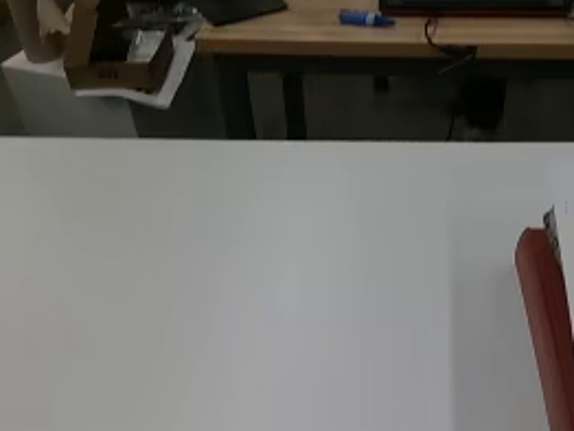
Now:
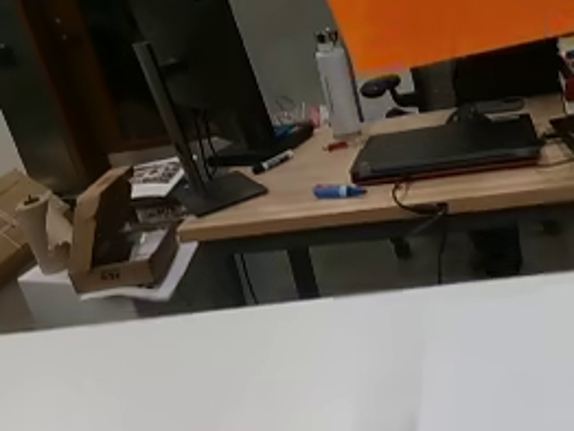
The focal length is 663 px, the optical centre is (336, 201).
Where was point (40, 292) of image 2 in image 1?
[27, 81]
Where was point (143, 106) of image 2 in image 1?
out of view
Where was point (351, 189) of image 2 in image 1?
[379, 18]
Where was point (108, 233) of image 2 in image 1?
[103, 26]
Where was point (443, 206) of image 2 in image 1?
[473, 50]
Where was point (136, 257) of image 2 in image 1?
[135, 58]
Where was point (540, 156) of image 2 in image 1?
[571, 8]
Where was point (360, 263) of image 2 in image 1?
[340, 85]
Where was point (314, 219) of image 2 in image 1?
[340, 46]
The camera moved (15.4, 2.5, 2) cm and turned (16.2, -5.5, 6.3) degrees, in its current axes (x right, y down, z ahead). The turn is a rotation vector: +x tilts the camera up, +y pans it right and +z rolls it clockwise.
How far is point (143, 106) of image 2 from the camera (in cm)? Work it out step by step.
Same point in image 1: out of view, so can't triangulate
Estimated depth ≈ 407.1 cm
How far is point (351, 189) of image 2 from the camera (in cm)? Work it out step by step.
Same point in image 1: (379, 18)
Lens distortion: small
Corrected for the turn = (379, 18) rotated by (-16.2, 5.5, -6.3) degrees = (431, 202)
Shift in x = 431 - 351 = 80 px
Pixels from centre = 431 - 336 = 95 px
Depth = (focal length · move right - pixels from centre · move ahead) / shift = (663 · 15.4 - 95 · 2) / 80 = (10210.2 - 190) / 80 = 10020.2 / 80 = 125.3 cm
